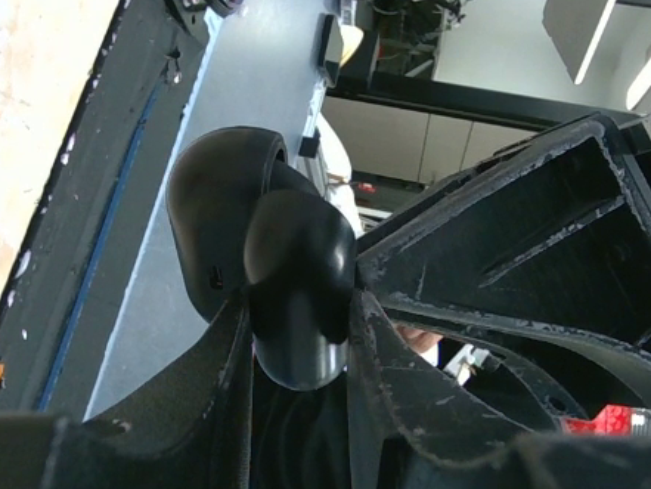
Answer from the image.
which is deeper the spot at pixel [468, 322] or the spot at pixel [34, 195]
Return JSON.
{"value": "spot at pixel [34, 195]"}
camera to the spot at pixel [52, 303] distance pls
Use centimetres. Return JSON.
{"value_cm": 34.8}
From the camera, how far is the spot at pixel [477, 62]? Use centimetres. Return JSON.
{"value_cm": 488.8}
